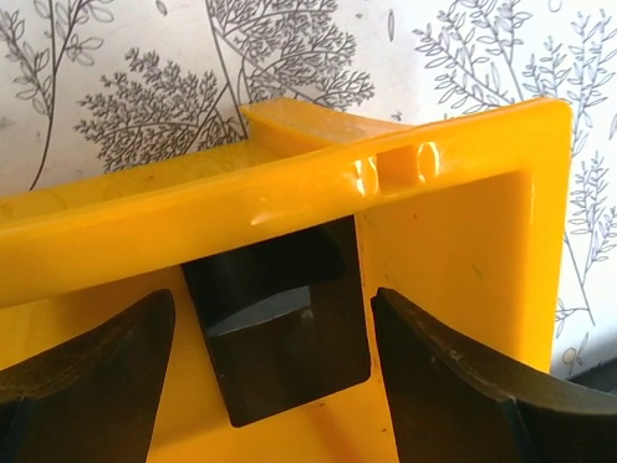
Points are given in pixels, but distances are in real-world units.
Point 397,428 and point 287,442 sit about 5 cm from each other.
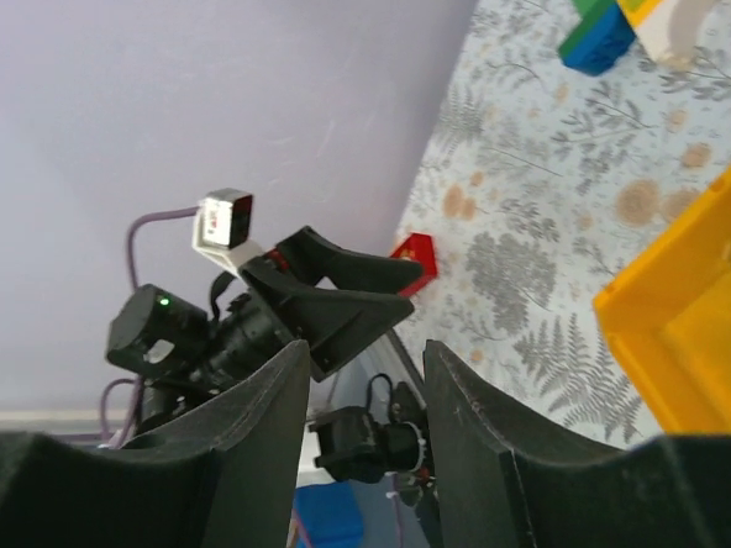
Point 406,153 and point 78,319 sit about 57 cm from each other.
